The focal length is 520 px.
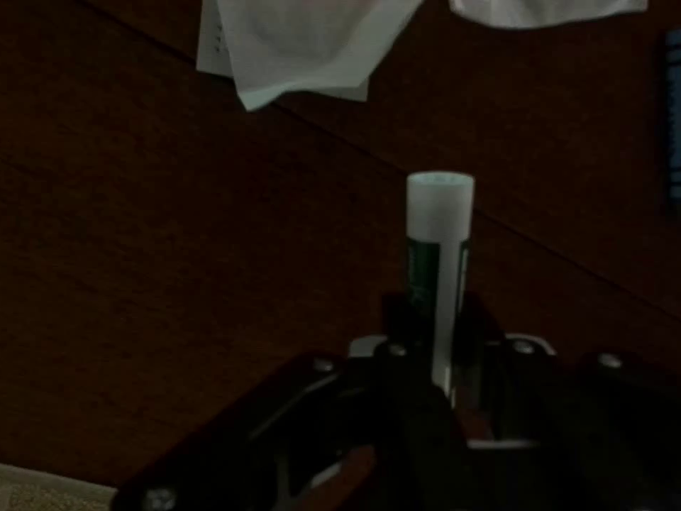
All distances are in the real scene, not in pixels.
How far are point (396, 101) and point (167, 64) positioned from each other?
0.284ft

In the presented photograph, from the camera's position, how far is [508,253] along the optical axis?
231mm

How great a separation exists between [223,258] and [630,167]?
184 mm

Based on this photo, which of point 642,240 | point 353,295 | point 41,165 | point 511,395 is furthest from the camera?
point 642,240

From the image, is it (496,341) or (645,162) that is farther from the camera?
(645,162)

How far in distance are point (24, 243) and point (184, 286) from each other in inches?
2.28

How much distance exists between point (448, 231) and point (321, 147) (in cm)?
7.8

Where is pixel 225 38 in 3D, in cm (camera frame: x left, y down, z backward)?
(4.0, -7.6, -18.4)

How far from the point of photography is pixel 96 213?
19.2cm

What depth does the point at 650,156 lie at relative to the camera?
0.777 ft

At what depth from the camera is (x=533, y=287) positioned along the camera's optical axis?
237mm

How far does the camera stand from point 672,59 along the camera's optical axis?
0.225 meters

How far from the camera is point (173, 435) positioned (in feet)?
0.701

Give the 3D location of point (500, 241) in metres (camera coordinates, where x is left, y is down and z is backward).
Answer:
(-0.070, -0.006, -0.229)

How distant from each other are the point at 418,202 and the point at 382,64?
8.3 cm

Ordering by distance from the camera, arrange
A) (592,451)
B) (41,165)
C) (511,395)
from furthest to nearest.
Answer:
(41,165), (511,395), (592,451)

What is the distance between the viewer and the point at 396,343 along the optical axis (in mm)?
131

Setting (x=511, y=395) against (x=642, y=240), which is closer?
(x=511, y=395)

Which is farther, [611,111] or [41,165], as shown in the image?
[611,111]

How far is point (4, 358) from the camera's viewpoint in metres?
0.195

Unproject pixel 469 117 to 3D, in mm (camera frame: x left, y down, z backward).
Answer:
(-53, -57, -215)

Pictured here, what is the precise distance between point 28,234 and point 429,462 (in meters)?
0.171

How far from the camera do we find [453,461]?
0.270ft
